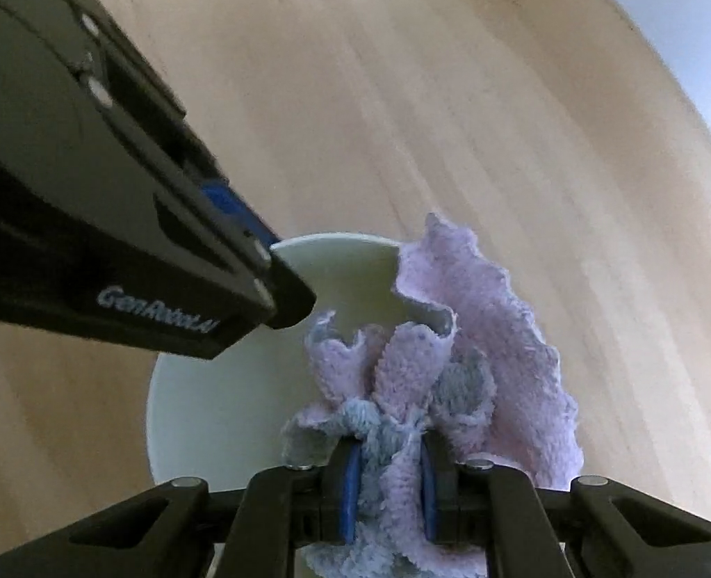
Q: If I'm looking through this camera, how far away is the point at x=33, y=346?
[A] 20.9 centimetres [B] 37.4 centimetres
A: [A]
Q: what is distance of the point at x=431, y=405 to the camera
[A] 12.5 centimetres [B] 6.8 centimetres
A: [A]
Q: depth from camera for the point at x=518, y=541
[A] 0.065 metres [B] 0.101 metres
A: [A]
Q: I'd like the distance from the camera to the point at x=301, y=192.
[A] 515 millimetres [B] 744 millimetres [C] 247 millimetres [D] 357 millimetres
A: [C]
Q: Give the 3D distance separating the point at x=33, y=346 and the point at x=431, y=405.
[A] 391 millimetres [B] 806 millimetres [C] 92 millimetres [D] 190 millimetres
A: [D]
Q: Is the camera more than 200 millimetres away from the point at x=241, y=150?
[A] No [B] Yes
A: [B]
